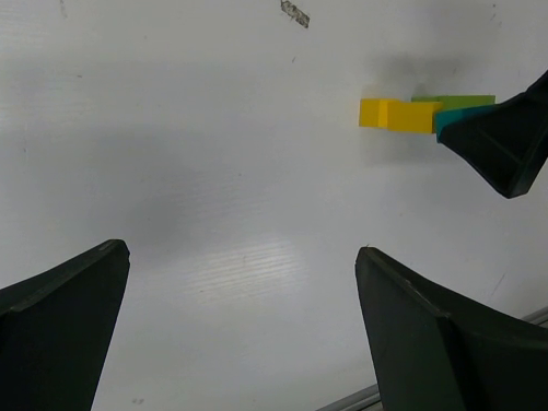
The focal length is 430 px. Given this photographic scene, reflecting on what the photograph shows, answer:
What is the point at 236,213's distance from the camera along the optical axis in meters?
0.353

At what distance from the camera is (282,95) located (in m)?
0.355

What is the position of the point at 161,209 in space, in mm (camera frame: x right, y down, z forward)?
(-85, 3, 319)

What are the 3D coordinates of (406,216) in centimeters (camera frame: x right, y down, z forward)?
(14.0, 1.2, 46.2)

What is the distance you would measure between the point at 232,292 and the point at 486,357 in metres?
0.312

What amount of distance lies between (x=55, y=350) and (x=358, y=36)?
14.28 inches

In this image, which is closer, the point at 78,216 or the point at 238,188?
the point at 78,216

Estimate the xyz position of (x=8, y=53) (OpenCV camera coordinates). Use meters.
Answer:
(-0.160, -0.092, 0.250)

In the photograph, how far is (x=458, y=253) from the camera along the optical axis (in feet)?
1.717

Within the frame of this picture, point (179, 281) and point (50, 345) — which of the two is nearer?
point (50, 345)

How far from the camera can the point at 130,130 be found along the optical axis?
0.296m

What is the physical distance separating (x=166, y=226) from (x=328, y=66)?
19.4 cm

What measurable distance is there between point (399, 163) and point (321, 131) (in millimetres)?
107

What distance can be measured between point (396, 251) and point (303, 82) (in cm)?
21.3

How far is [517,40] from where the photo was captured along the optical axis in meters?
0.503

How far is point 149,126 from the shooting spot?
0.303 meters

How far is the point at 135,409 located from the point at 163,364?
0.042m

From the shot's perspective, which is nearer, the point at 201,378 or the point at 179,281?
the point at 179,281

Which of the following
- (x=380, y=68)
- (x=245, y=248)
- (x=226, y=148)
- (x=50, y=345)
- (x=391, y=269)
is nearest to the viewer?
(x=50, y=345)

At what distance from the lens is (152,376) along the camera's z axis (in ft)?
1.122

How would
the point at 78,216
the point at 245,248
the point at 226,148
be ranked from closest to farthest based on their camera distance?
the point at 78,216
the point at 226,148
the point at 245,248

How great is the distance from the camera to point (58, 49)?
26.4cm

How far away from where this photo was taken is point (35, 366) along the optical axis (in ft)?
0.288
